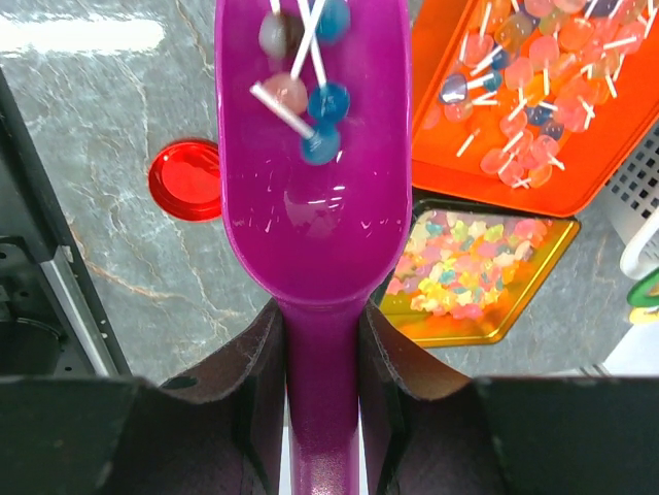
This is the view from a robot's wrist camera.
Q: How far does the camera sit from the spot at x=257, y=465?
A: 7.3 centimeters
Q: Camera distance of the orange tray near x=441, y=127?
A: 31.6 centimeters
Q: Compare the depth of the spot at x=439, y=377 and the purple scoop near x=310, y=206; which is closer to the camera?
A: the spot at x=439, y=377
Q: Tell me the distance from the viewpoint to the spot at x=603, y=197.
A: 35.5 centimeters
